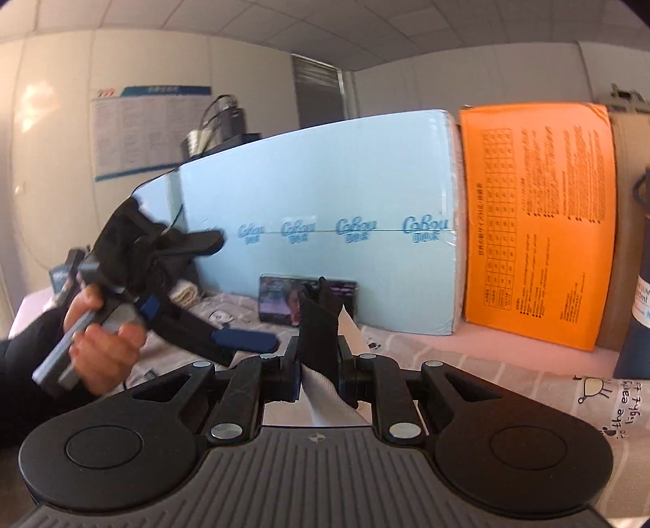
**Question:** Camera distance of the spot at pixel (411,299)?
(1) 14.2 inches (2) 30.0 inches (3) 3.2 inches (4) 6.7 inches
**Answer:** 1

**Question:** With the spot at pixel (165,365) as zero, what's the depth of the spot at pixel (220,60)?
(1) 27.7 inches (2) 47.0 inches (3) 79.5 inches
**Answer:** 3

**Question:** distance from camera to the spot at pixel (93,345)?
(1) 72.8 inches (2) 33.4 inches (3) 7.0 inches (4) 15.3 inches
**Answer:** 3

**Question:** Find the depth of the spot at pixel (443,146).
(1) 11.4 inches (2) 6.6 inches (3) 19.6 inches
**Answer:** 1

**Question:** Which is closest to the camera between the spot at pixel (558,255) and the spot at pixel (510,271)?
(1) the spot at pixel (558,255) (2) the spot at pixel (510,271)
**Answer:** 1

